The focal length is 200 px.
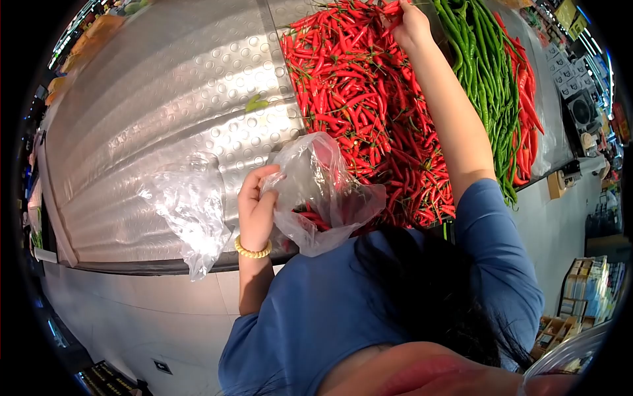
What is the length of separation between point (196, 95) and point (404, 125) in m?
0.472

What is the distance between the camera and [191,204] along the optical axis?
1.296 ft

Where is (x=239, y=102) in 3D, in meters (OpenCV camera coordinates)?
(-0.191, -0.197, 0.389)

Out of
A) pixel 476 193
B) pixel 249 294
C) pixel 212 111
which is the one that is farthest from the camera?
pixel 212 111

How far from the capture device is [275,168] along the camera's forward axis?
0.927ft

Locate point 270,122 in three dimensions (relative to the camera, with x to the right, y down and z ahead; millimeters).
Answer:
(-122, -150, 413)

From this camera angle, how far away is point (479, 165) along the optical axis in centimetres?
22.6

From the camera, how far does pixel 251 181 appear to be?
0.886 ft

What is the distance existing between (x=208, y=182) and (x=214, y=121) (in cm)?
13.9

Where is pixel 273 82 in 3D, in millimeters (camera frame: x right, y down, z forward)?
(-114, -238, 387)

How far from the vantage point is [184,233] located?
431mm

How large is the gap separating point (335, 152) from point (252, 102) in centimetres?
22.2

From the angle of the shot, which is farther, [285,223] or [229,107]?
[229,107]

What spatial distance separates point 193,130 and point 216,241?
267mm

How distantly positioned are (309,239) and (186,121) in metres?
0.393

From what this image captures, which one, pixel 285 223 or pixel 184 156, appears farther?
pixel 184 156

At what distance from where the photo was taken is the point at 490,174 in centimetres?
22.4

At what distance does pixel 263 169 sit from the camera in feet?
0.919

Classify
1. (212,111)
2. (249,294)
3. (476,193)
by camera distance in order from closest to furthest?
(476,193), (249,294), (212,111)

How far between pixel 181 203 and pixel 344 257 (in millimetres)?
420

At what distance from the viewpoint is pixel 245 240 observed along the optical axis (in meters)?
0.272

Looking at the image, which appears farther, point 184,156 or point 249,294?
point 184,156

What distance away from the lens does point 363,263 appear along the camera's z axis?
238 mm
